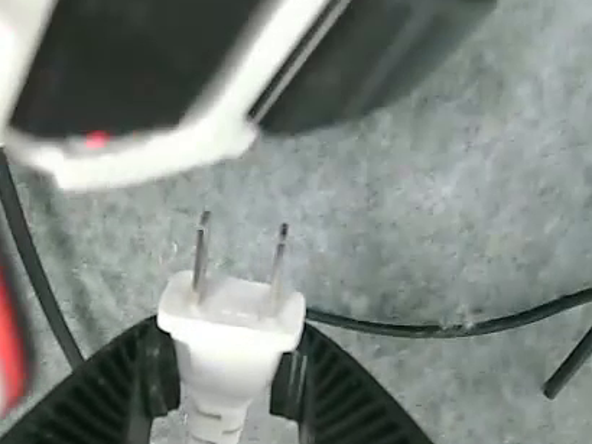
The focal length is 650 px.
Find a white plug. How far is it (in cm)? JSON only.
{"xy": [234, 327], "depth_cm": 11.1}
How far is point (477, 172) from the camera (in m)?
0.21
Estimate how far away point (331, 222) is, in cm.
21.1
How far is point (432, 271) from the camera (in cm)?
21.9
